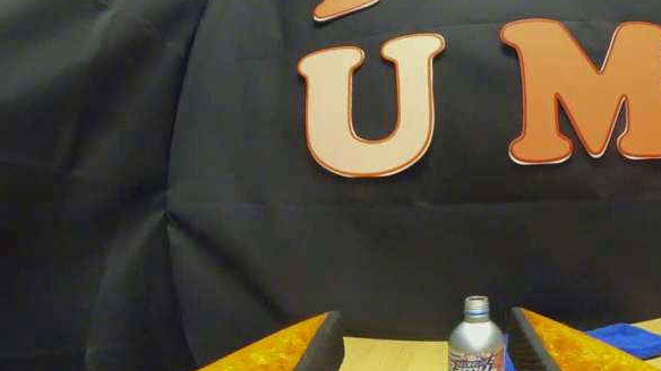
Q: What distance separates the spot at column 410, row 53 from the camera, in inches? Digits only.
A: 26.8
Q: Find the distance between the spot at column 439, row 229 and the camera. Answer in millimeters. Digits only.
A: 651
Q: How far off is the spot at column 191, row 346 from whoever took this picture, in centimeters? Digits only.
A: 80.8
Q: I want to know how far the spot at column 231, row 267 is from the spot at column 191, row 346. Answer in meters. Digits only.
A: 0.291
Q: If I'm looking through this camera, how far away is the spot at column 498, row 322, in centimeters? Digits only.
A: 60.7
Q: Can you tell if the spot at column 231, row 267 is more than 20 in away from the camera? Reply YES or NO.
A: YES.
